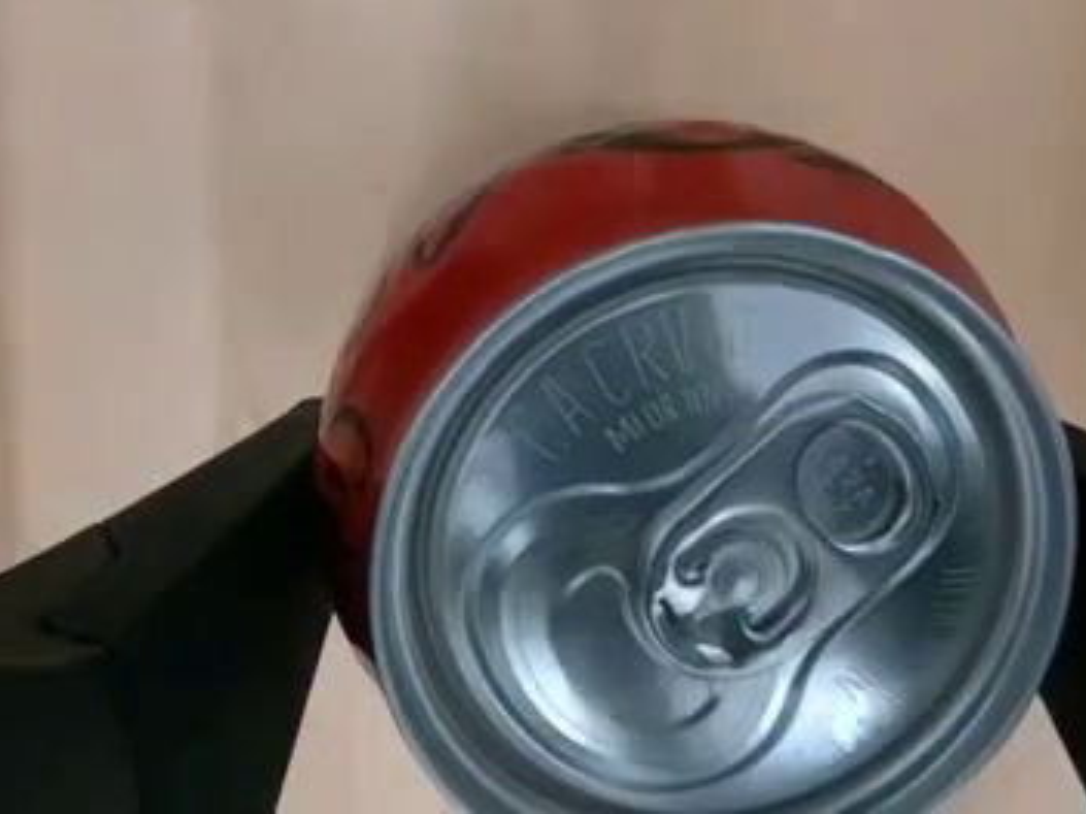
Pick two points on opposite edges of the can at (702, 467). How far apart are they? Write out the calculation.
Actual span ≈ 6.2 cm
Edge pixels: (320, 467), (1068, 467)
Apparent span = 1068 - 320 = 748 px
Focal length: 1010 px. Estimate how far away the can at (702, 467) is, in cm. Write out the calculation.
Depth = focal length * actual span / apparent span = 1010 * 6.2 / 748 = 8.4 cm
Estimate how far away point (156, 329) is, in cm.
21.1
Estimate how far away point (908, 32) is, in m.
0.215
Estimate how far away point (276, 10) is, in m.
0.204
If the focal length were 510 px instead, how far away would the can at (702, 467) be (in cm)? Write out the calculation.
Depth = focal length * actual span / apparent span = 510 * 6.2 / 748 = 4.2 cm
